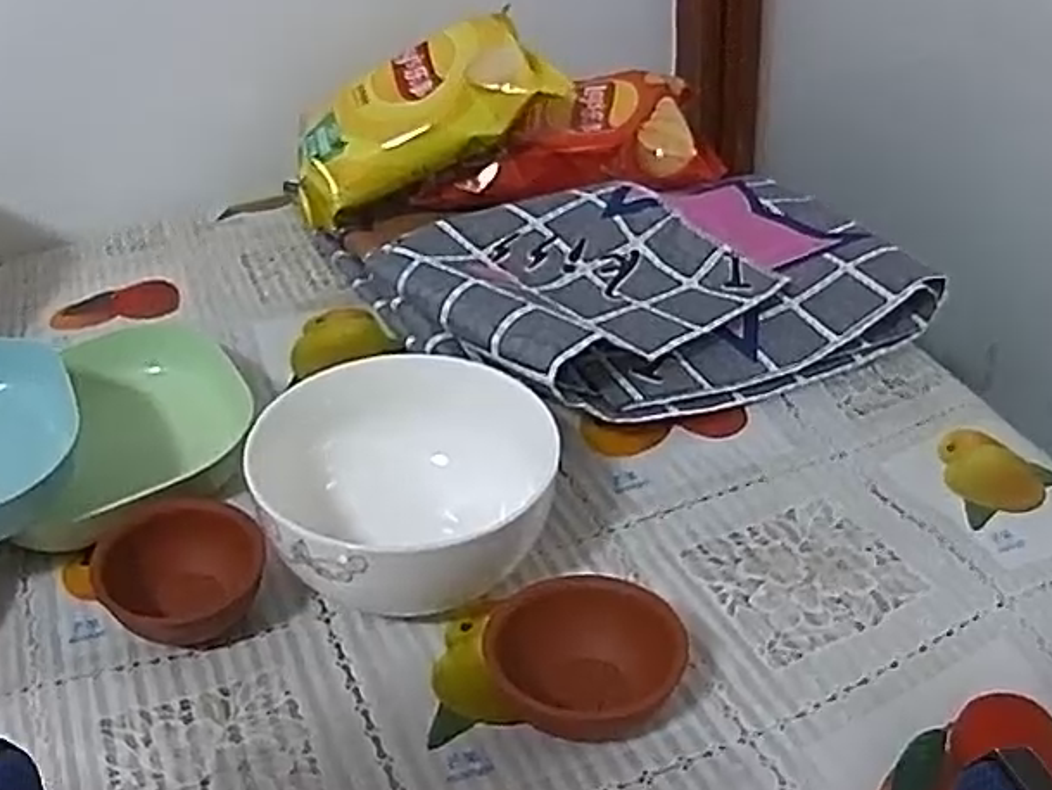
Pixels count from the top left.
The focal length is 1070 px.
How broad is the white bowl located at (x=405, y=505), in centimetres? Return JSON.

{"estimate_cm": 12.4}

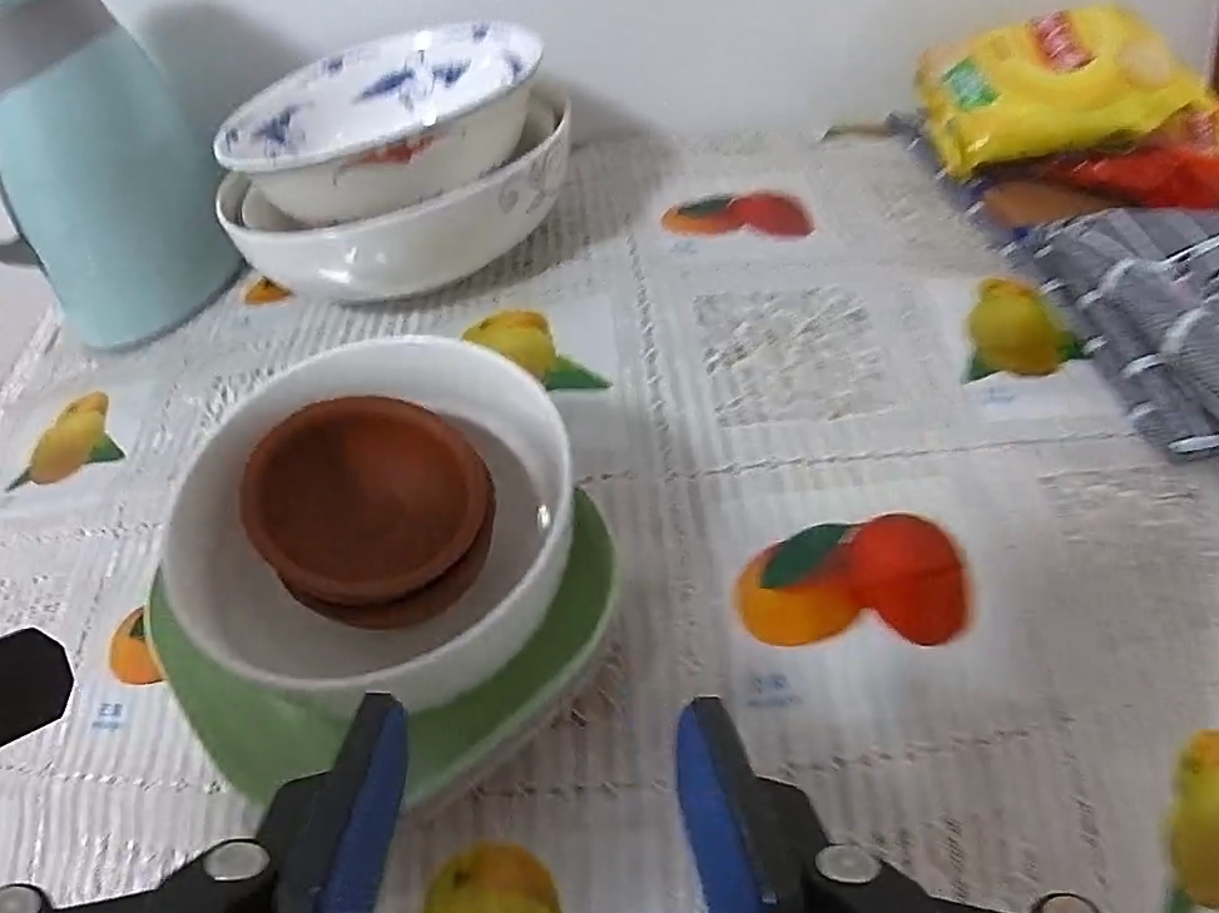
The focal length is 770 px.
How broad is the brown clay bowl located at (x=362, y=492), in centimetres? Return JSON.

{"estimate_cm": 7.5}

